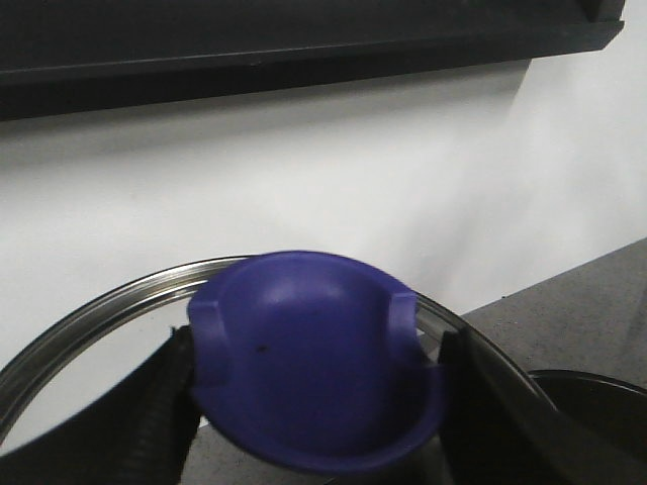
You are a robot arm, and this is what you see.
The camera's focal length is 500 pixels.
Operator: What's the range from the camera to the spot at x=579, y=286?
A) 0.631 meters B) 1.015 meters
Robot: A) 0.631 meters
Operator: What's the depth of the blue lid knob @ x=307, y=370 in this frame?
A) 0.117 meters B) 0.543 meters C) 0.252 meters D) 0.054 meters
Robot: A) 0.117 meters
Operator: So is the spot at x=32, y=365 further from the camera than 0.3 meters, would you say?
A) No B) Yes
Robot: A) No
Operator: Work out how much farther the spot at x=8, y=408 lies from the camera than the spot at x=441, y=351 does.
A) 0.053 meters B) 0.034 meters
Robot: B) 0.034 meters
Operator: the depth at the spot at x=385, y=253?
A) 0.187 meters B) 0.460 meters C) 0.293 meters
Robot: B) 0.460 meters
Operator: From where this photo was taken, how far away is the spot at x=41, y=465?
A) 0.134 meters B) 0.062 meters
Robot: B) 0.062 meters
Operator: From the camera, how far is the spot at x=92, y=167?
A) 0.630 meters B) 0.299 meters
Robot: B) 0.299 meters
